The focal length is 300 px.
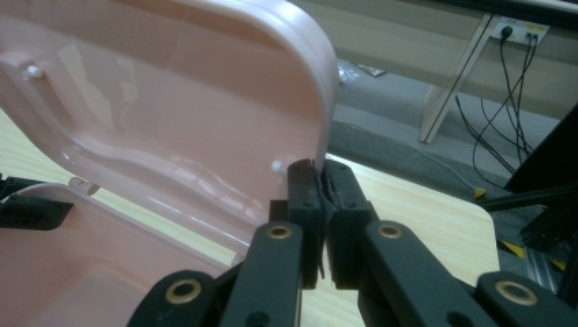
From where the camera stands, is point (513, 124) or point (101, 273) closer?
point (101, 273)

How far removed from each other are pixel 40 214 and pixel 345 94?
1.735 metres

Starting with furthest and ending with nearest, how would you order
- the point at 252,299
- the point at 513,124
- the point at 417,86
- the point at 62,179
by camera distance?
the point at 417,86 > the point at 513,124 > the point at 62,179 > the point at 252,299

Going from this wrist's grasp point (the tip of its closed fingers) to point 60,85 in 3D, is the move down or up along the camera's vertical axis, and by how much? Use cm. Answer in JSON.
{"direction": "up", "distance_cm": 5.8}

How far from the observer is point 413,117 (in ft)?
5.526

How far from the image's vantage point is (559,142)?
0.980 metres

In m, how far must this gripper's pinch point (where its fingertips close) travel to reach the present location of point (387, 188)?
0.354

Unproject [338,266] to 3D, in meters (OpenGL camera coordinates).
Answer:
(0.013, -0.027, -0.079)

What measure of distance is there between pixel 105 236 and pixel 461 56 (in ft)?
4.531

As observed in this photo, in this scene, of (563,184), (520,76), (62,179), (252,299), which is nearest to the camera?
(252,299)

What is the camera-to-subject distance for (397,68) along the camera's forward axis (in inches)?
53.05

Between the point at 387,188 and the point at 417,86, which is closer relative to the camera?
the point at 387,188

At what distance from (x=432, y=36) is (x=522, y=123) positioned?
2.236 feet

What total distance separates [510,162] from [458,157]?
0.235 m

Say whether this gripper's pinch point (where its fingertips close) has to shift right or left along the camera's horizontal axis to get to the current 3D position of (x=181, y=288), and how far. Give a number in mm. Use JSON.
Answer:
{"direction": "left", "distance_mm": 29}

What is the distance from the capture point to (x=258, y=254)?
6.2cm

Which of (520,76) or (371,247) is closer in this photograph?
(371,247)

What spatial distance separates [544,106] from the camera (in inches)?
45.59

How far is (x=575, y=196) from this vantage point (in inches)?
36.93

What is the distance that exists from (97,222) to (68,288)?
0.325 feet

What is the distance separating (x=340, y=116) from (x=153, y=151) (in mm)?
1509

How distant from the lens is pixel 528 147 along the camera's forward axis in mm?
1322

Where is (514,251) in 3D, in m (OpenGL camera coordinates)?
(0.840, -0.328, -1.092)

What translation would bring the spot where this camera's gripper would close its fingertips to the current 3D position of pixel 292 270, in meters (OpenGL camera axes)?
(-0.008, -0.014, 0.055)

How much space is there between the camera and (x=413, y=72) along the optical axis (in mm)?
1329

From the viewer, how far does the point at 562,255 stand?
1.054 m

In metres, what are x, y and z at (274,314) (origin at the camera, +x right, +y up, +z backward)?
(-0.002, -0.024, -0.048)
